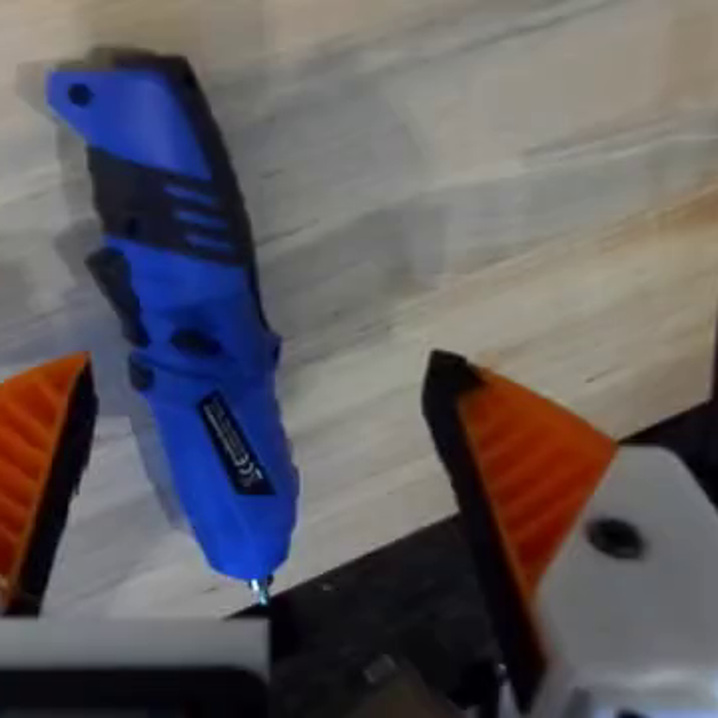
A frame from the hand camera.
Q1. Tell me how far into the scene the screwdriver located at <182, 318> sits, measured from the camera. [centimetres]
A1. Roughly 23.7 cm.

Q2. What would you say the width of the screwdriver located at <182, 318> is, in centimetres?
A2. 4.6 cm, roughly.

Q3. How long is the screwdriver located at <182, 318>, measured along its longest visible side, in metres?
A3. It measures roughly 0.220 m.

